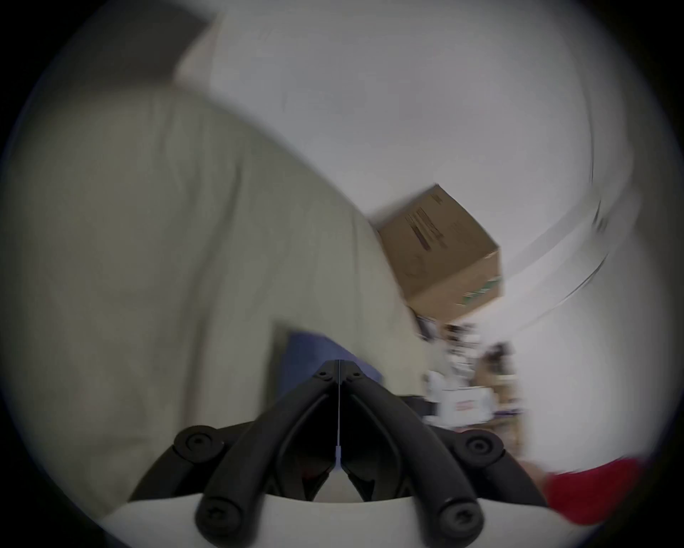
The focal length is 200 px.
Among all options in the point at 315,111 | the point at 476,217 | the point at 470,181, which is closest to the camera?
the point at 315,111

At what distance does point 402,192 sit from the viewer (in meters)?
1.107

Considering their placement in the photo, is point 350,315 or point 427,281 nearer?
point 350,315

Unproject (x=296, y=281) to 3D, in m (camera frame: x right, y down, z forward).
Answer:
(-0.074, 0.010, 0.324)

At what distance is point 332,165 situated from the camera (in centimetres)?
94.3

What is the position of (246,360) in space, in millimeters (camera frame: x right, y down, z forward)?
(-101, 89, 185)

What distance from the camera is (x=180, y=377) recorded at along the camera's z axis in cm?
11.9

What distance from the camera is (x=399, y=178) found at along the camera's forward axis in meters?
1.037

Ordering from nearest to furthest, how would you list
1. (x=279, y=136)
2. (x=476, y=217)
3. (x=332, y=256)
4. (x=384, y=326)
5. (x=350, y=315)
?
(x=350, y=315)
(x=332, y=256)
(x=384, y=326)
(x=279, y=136)
(x=476, y=217)

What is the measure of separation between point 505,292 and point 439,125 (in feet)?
7.509

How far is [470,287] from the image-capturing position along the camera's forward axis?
865mm

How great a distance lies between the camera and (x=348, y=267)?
0.536 metres

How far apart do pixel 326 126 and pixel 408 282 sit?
2.742 feet

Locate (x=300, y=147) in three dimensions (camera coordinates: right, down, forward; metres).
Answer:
(-0.191, -0.585, 0.800)

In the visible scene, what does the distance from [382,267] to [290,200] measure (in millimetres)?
536

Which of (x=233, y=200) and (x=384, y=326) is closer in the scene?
(x=233, y=200)

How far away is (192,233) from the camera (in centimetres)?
19.7

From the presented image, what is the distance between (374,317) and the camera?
0.526m

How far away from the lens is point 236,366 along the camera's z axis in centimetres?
17.2

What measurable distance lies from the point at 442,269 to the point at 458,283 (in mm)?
101

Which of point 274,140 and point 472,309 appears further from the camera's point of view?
point 472,309

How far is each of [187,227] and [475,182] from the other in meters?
1.475

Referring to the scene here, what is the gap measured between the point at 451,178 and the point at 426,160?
8.92 inches
